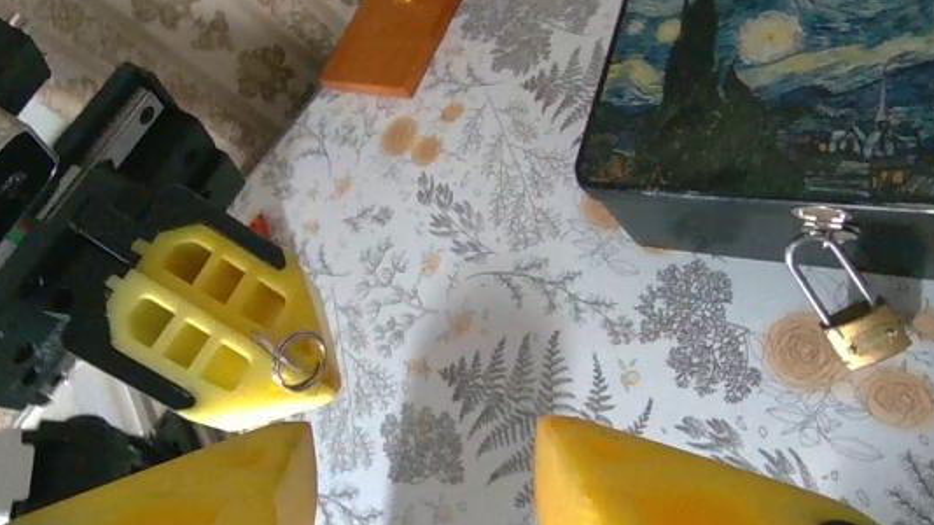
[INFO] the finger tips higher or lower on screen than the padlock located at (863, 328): Lower.
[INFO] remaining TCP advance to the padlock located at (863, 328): 187 mm.
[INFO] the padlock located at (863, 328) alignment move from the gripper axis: 208 mm right, 119 mm down.
